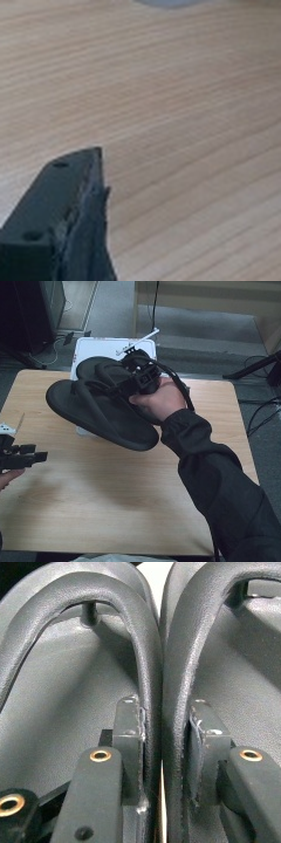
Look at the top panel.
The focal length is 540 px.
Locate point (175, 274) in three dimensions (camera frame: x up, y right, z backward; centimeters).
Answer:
(-4.5, 1.2, -17.8)

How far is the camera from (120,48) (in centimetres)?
22.1

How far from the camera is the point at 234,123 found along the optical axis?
215mm

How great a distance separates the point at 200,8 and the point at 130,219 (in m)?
0.107

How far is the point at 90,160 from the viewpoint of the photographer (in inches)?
4.04

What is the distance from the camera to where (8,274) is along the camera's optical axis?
74 millimetres

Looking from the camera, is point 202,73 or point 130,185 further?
point 202,73

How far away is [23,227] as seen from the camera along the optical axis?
0.078m

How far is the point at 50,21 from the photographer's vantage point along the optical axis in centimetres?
22.0

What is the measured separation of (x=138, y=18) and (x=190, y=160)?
6.8cm

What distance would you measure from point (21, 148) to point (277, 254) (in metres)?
0.098

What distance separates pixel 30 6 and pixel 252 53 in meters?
0.094

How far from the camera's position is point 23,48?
0.210m

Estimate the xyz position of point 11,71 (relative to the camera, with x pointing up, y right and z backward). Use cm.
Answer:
(2.5, -4.7, -20.5)

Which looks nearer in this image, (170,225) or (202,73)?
(170,225)

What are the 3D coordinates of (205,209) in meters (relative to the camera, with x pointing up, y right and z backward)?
(-0.025, 0.024, -0.193)

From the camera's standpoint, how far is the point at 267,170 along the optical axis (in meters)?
0.207

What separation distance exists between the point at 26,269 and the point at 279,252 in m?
0.137

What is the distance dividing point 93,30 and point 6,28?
33 mm

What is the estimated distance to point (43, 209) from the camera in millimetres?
83
